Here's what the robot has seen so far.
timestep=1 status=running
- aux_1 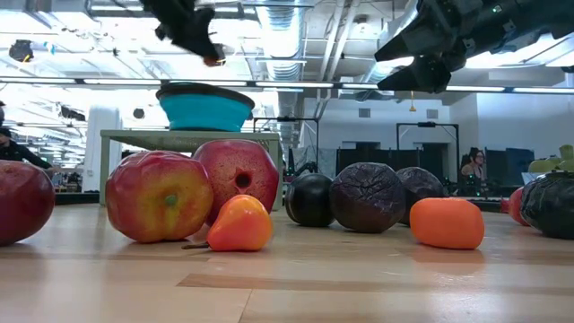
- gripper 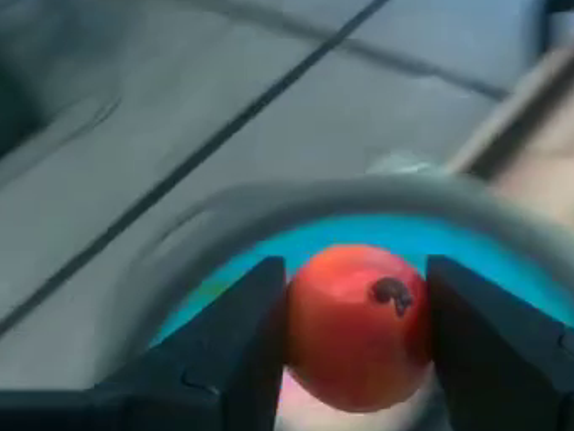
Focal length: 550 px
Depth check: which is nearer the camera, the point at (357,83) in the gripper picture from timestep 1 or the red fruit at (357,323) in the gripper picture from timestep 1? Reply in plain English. Depth-wise, of the point at (357,83) in the gripper picture from timestep 1 and the red fruit at (357,323) in the gripper picture from timestep 1, the nearer is the red fruit at (357,323) in the gripper picture from timestep 1.
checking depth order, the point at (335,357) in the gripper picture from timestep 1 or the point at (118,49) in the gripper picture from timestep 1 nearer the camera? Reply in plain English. When the point at (335,357) in the gripper picture from timestep 1 and the point at (118,49) in the gripper picture from timestep 1 are compared by distance to the camera, the closer is the point at (335,357) in the gripper picture from timestep 1.
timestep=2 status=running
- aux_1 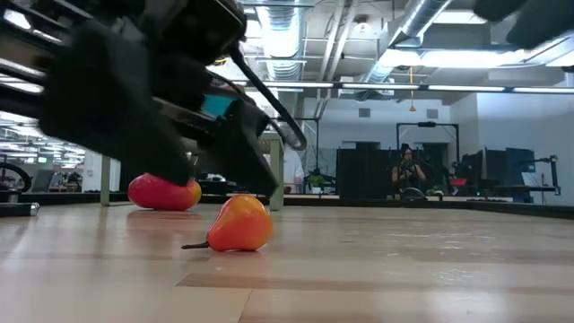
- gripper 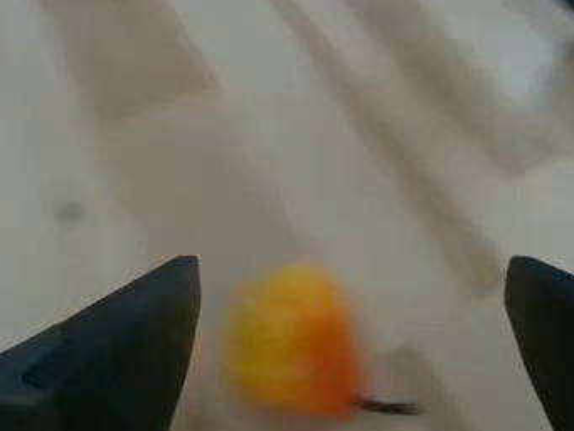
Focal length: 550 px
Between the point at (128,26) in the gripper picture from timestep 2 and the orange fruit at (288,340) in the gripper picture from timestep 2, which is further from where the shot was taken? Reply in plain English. For the orange fruit at (288,340) in the gripper picture from timestep 2 versus the point at (128,26) in the gripper picture from timestep 2, the deeper object is the point at (128,26) in the gripper picture from timestep 2.
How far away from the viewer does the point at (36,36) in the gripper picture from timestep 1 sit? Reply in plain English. Relative to the camera, the point at (36,36) in the gripper picture from timestep 1 sits at a depth of 283 cm.
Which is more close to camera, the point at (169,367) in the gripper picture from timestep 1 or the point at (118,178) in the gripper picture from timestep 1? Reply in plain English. Depth-wise, of the point at (169,367) in the gripper picture from timestep 1 and the point at (118,178) in the gripper picture from timestep 1, the nearer is the point at (169,367) in the gripper picture from timestep 1.
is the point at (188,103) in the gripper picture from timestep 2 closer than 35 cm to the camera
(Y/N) Y
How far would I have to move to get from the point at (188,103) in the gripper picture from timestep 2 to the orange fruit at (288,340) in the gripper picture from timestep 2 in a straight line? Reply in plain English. A string stretched from the point at (188,103) in the gripper picture from timestep 2 to the orange fruit at (288,340) in the gripper picture from timestep 2 would measure 9 cm.
